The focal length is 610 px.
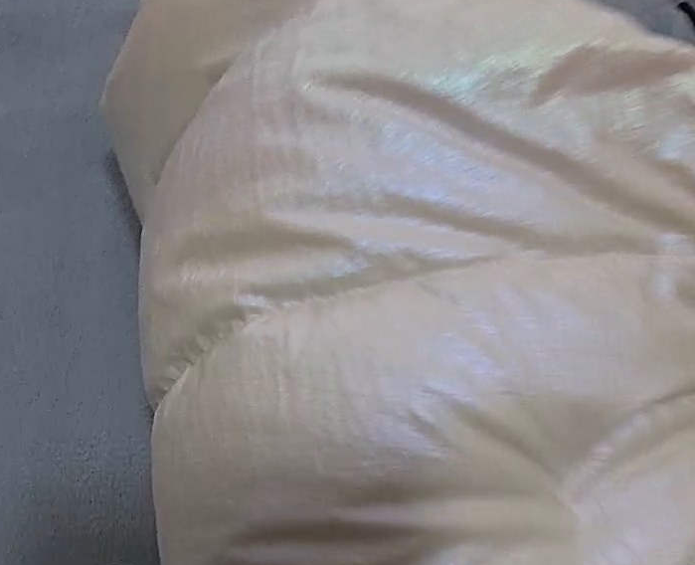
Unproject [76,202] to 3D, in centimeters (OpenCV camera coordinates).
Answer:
(-10.5, -3.4, 22.2)

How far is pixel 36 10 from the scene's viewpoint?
27.7cm

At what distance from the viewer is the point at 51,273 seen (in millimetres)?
203

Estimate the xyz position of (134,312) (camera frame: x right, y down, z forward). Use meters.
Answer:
(-0.074, 0.008, 0.205)

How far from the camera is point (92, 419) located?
18.0 centimetres

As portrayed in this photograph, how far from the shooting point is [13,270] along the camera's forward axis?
19.9cm

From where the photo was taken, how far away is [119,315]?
0.666 ft

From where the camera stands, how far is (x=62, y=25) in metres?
0.28

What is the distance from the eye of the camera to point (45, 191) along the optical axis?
0.22 metres

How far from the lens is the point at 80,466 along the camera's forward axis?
0.17 m

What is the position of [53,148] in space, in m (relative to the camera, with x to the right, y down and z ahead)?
(-0.122, -0.060, 0.232)

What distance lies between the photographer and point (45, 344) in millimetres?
188
